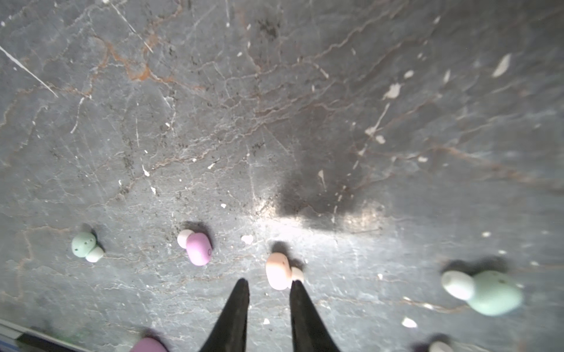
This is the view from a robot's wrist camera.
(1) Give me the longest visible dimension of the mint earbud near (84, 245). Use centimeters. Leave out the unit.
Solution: 2.7
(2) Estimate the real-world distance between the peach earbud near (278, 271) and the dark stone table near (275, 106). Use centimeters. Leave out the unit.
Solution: 9.2
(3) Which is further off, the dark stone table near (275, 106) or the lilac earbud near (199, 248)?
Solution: lilac earbud
